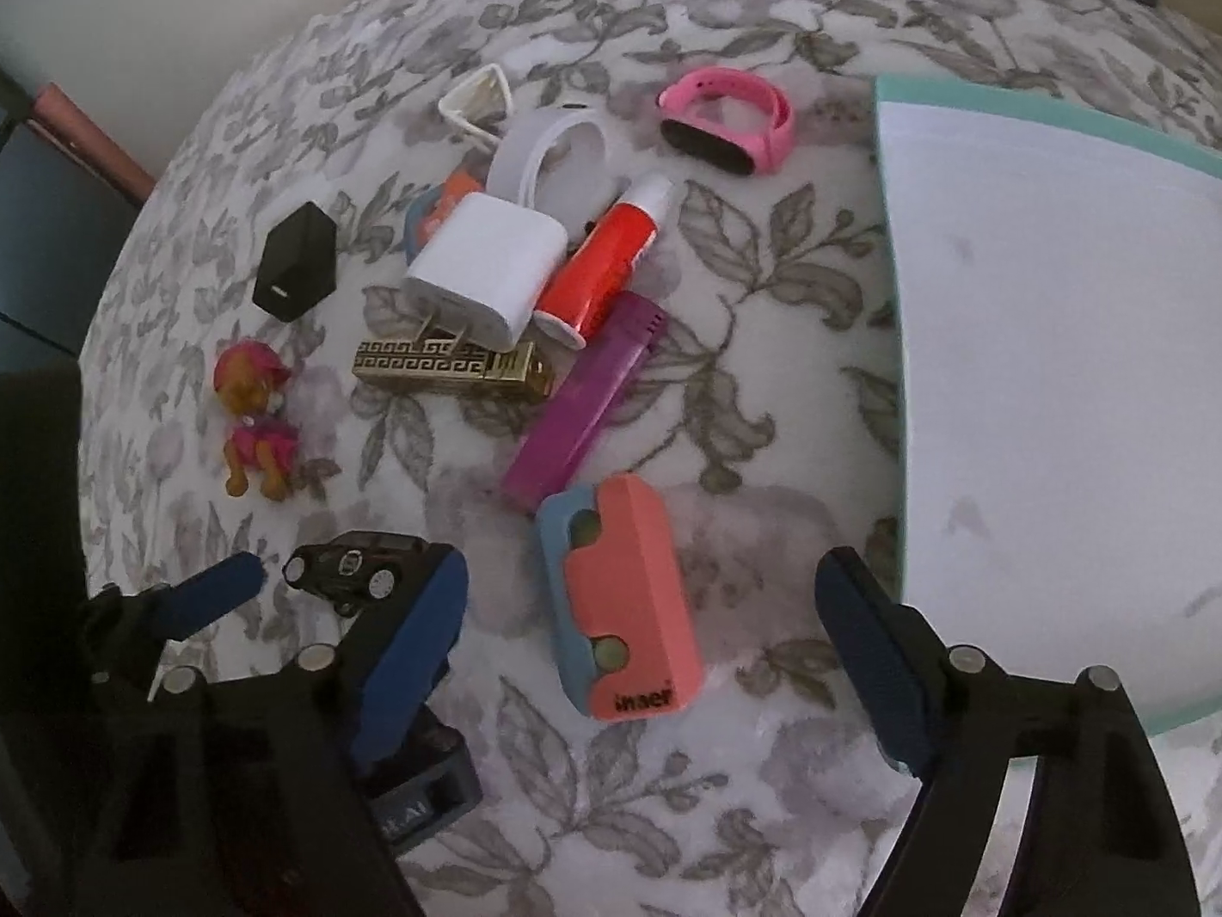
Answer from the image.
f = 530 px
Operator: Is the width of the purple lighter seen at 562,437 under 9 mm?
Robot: Nope
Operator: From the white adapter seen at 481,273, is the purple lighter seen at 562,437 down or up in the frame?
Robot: Down
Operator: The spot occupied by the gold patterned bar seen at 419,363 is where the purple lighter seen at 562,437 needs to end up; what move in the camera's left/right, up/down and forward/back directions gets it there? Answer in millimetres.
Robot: Left by 56 mm, then up by 26 mm, then forward by 12 mm
